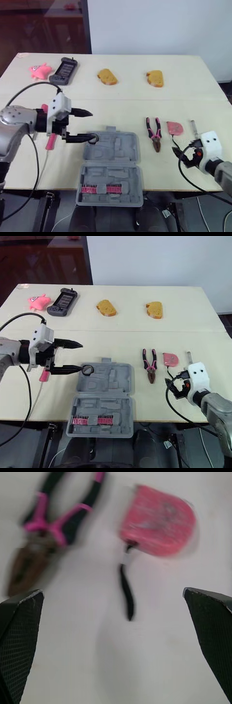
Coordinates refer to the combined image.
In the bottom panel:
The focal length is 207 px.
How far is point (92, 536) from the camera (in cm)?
18.0
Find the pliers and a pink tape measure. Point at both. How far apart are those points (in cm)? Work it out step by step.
Pliers: pixel (50, 531), depth ≈ 16.6 cm
Pink tape measure: pixel (158, 521), depth ≈ 17.1 cm
Gap across the image ≈ 8.9 cm
Depth gap = 17.1 - 16.6 = 0.5 cm
Straight-line distance = √(gap across the image² + depth gap²) = √(8.9² + 0.5²) = 8.9 cm
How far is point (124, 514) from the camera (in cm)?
19.0
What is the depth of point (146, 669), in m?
0.14
